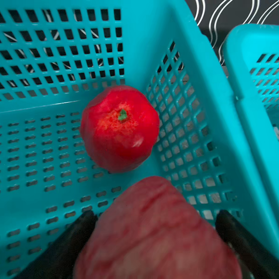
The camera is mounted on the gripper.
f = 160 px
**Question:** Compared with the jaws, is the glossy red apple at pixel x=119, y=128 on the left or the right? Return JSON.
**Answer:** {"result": "left"}

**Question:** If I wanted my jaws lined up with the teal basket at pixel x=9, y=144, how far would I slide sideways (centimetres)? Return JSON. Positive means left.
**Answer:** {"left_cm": 14.9}

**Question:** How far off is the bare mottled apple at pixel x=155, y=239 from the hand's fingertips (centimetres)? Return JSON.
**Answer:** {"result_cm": 3.1}

